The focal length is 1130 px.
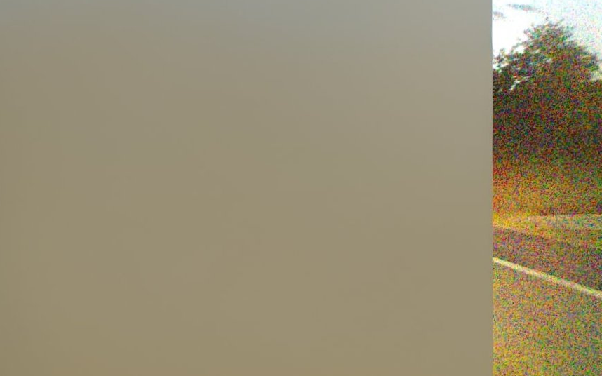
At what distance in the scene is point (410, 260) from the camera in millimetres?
18724

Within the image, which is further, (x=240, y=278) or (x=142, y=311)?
(x=240, y=278)

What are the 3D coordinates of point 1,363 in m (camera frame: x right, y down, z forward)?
(-2.29, 1.27, 8.53)

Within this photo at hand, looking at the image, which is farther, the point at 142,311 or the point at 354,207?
the point at 354,207

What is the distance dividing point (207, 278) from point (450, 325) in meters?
4.75

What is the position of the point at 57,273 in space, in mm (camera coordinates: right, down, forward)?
(-3338, 1127, 15359)

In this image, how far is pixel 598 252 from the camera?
21.6m

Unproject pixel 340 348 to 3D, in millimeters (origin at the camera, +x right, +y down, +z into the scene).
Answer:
(331, 1295, 9651)

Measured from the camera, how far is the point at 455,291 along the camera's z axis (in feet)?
46.7

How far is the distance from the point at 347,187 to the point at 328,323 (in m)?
6.86

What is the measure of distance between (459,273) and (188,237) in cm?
839

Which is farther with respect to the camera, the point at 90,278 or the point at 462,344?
the point at 90,278

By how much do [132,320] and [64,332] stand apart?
89 cm

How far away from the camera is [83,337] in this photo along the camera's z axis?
9.91 metres

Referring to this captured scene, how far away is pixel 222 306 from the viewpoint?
12246 mm

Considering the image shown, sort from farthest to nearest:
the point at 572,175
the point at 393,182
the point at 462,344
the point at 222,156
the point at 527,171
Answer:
the point at 222,156 > the point at 527,171 > the point at 572,175 > the point at 393,182 > the point at 462,344

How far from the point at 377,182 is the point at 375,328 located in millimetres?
5665

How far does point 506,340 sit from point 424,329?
3.20ft

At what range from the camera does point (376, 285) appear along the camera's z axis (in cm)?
1473

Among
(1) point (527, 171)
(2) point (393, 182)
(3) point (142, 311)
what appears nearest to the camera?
(3) point (142, 311)

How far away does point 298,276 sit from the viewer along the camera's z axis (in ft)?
51.5

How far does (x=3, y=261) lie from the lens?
1724 centimetres

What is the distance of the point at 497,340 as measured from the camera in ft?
33.9
